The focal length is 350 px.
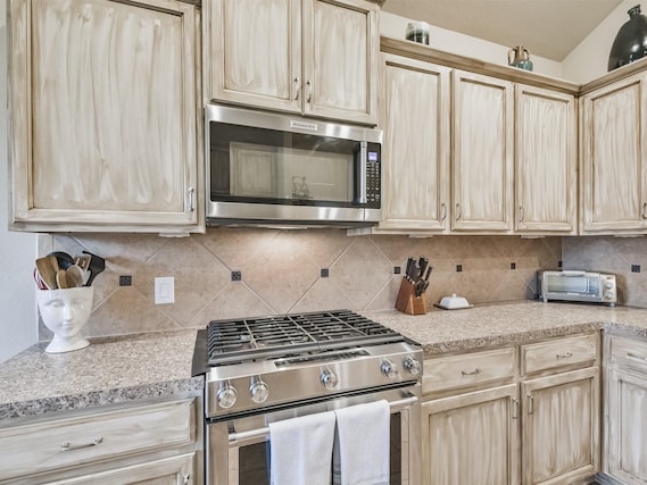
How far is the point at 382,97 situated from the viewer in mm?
1742

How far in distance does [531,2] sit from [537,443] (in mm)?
2632

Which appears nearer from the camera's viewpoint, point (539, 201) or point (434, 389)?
point (434, 389)

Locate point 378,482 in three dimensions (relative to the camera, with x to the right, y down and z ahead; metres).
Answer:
(0.20, 0.87, 1.27)

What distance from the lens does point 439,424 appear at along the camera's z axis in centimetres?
147

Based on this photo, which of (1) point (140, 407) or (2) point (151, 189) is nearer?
(1) point (140, 407)

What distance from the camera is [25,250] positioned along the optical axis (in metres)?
1.51

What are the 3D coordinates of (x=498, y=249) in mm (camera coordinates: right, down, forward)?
(1222, 48, 2430)

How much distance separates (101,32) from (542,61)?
286cm

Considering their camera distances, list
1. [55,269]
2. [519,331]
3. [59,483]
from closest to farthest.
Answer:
1. [59,483]
2. [55,269]
3. [519,331]

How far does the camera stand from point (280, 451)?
114cm

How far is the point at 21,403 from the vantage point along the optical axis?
3.11ft

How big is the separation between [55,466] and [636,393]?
2.38 metres

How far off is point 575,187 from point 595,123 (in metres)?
0.40

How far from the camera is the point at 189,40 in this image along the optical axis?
1.42m

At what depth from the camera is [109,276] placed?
1617 millimetres

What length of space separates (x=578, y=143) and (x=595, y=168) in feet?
0.66

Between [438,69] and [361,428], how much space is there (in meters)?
1.76

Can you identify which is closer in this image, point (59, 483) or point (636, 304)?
point (59, 483)

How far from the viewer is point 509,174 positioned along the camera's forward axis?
6.67 ft

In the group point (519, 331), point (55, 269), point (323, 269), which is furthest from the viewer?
point (323, 269)

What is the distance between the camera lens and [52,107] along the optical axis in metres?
1.27

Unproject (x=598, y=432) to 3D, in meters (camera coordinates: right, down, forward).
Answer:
(1.44, 0.99, 1.81)
